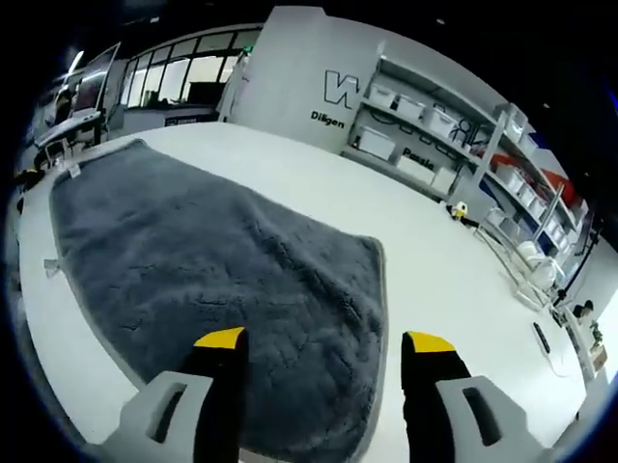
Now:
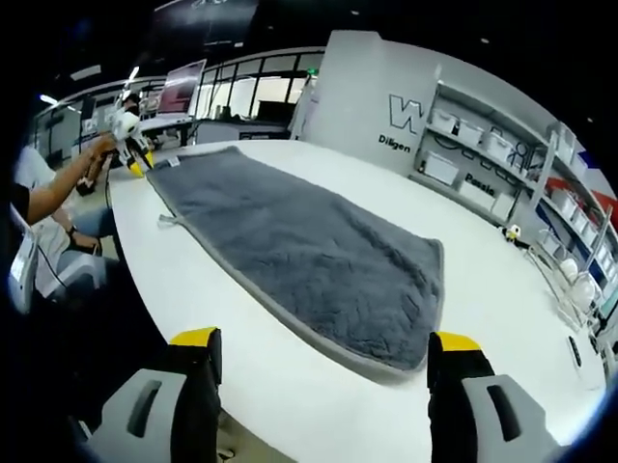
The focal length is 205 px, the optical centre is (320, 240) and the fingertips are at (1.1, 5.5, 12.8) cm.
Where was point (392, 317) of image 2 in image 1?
[311, 391]
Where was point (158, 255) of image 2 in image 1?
out of view
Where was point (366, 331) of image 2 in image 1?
[272, 422]
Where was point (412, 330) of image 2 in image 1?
[344, 404]
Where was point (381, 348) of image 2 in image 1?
[299, 442]
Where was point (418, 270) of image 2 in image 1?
[348, 300]
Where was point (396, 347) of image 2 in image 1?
[320, 436]
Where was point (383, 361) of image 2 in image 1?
[302, 458]
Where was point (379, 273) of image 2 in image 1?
[288, 316]
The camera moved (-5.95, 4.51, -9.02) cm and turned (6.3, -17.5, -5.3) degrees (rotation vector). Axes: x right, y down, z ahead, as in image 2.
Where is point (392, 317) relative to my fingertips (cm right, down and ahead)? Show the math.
Same point in image 1: (311, 391)
Lens distortion: too large to triangulate
Depth by eye ≈ 19.7 cm
Right of the camera ≈ 7.6 cm
Down from the camera ≈ 8.2 cm
From the fingertips = (right, down, depth) - fingertips = (7.6, 8.2, 19.7) - (1.1, 5.5, 12.8) = (6.5, 2.7, 6.9) cm
Between the fingers? no
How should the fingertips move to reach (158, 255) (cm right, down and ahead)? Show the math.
Same point in image 1: out of view, so can't triangulate
Depth by eye ≈ 19.2 cm
Right of the camera ≈ -19.8 cm
Down from the camera ≈ 1.8 cm
From the fingertips = (right, down, depth) - fingertips = (-19.8, 1.8, 19.2) - (1.1, 5.5, 12.8) = (-20.9, -3.7, 6.4) cm
Between the fingers? no
